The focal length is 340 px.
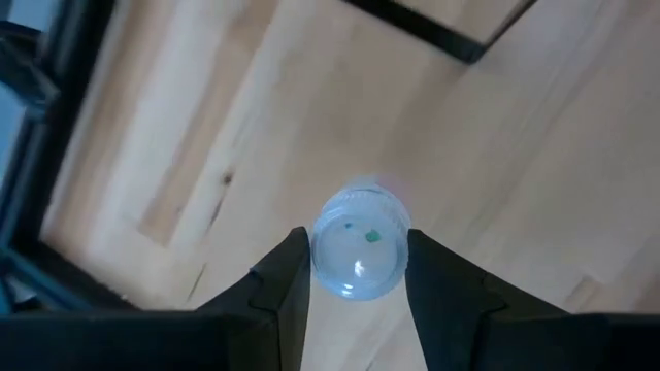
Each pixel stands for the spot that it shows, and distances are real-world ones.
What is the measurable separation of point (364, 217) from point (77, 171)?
0.234 m

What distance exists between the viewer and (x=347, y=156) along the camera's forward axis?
0.633ft

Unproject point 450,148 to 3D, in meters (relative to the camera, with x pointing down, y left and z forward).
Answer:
(-0.021, -0.064, 0.180)

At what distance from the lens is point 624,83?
6.24 inches

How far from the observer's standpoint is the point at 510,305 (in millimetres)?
61

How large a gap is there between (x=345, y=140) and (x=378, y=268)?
0.105 meters

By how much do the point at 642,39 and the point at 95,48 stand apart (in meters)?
0.301

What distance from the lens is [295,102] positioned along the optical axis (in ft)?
0.640

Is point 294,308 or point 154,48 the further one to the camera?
point 154,48

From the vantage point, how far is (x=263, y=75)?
197mm

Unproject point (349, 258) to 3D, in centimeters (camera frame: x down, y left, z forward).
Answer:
(2.1, -0.5, 10.1)

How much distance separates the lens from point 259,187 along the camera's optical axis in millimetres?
208

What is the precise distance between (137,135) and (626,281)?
29.9cm

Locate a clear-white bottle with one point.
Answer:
[359, 242]

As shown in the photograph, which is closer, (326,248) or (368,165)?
(326,248)

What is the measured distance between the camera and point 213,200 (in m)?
0.216

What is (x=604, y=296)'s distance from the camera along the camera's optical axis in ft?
0.570
